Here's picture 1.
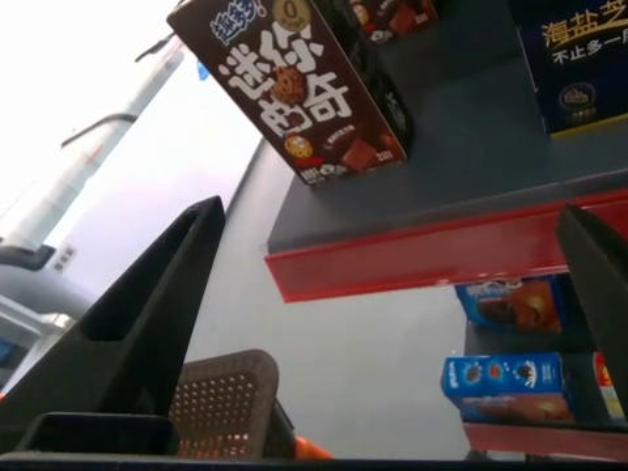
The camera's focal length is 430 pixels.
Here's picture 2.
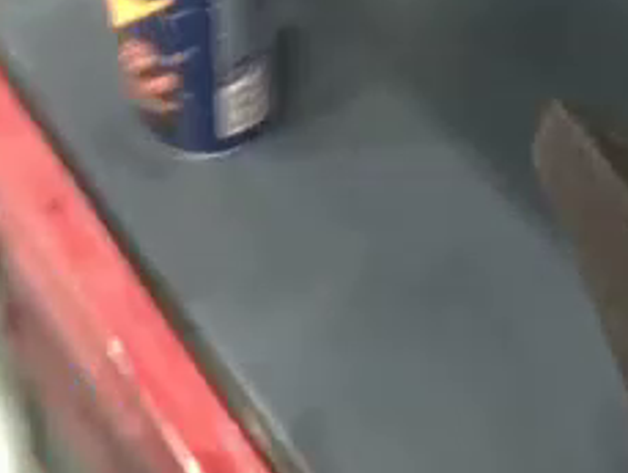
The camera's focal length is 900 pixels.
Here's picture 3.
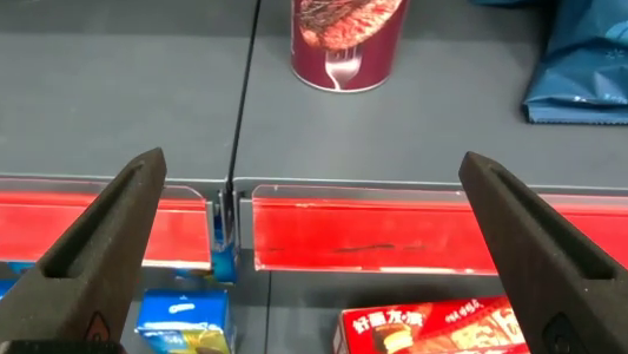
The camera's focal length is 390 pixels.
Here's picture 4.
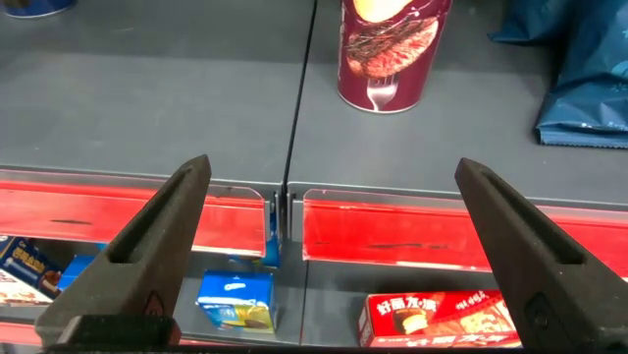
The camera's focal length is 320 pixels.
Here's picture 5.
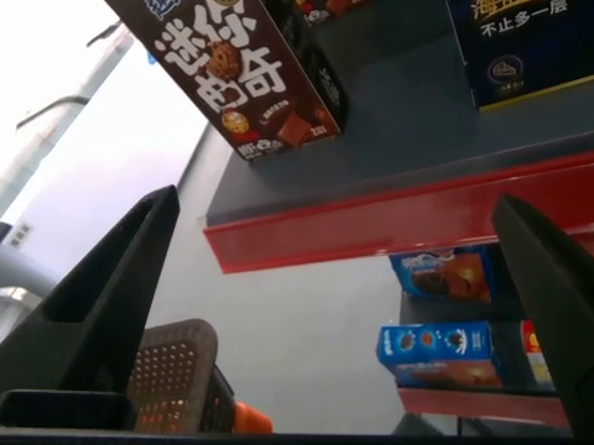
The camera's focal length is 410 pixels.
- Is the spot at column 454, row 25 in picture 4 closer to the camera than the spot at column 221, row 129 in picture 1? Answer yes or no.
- Yes.
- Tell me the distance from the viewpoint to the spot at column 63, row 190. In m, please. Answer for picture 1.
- 1.81 m.
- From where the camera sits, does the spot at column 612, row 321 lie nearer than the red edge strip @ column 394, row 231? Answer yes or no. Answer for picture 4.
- Yes.
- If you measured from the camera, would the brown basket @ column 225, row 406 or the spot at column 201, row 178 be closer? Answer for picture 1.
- The brown basket @ column 225, row 406.
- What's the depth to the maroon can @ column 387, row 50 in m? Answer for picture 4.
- 0.21 m.
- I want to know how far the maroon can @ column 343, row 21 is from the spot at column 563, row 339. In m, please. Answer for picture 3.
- 0.19 m.
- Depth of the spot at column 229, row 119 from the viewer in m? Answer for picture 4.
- 0.25 m.
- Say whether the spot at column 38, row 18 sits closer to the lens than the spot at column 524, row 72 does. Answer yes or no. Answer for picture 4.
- No.
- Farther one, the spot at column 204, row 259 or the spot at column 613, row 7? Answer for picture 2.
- The spot at column 613, row 7.
